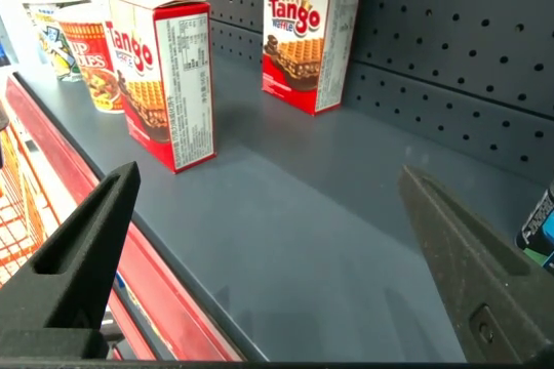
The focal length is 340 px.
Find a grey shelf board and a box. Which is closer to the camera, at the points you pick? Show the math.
Grey shelf board: at (276, 227), depth ≈ 24.1 cm
Box: at (308, 25), depth ≈ 32.4 cm
Depths: 24.1 < 32.4
Closer to the camera: grey shelf board
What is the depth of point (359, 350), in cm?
17.6
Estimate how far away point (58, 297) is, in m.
0.07
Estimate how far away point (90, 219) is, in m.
0.09
